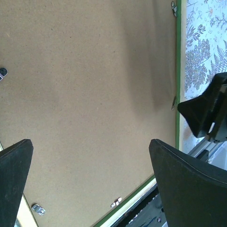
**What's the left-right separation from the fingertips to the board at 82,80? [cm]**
left by 1.3 centimetres

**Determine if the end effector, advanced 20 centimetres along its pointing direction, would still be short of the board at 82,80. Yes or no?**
no

